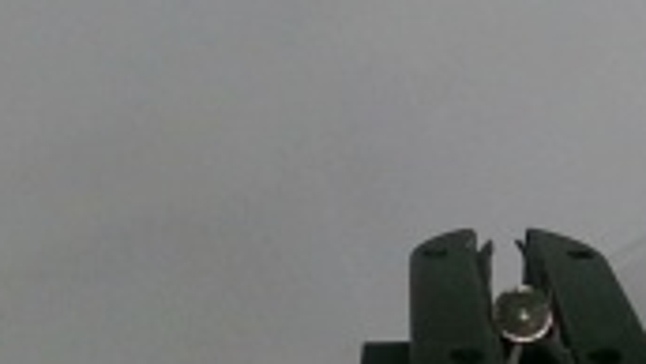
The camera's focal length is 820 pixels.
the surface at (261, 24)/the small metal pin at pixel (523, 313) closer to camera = small metal pin at pixel (523, 313)
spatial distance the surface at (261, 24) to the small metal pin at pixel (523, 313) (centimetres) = 9.9
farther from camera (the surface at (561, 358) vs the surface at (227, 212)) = surface at (227, 212)
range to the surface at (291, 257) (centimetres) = 15.3
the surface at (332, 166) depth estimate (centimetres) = 15.9
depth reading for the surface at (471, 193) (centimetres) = 15.7
